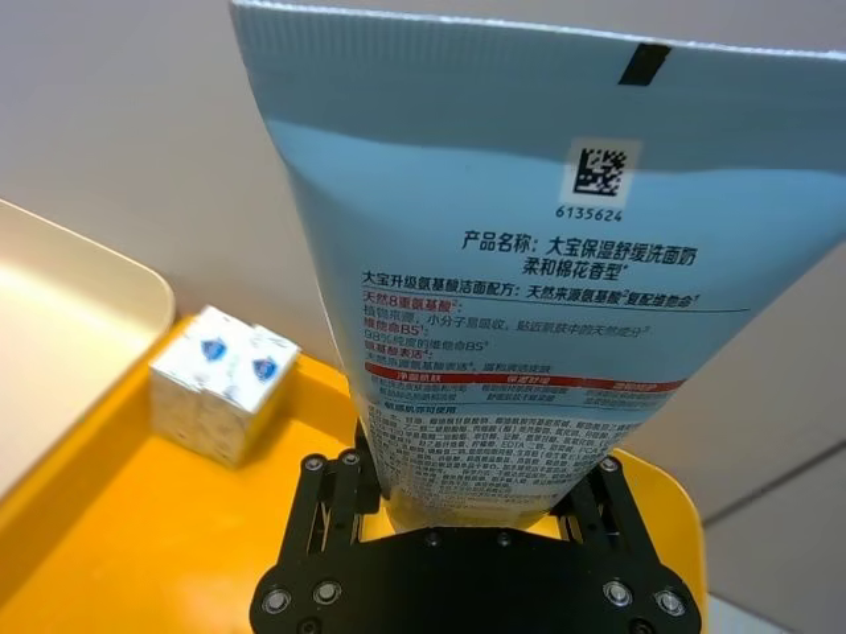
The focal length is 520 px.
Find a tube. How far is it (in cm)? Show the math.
Location: (529, 317)
Endpoints: (315, 264), (813, 264)
Span in the image = 813 − 315 = 498 px
True span ≈ 6.4 cm
Depth = focal length × true span ÷ span in the image = 520 × 6.4 ÷ 498 = 6.7 cm
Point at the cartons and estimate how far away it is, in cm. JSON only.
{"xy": [218, 378], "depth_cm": 32.4}
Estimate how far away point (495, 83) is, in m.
0.05
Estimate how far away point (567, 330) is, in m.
0.07
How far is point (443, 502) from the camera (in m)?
0.12
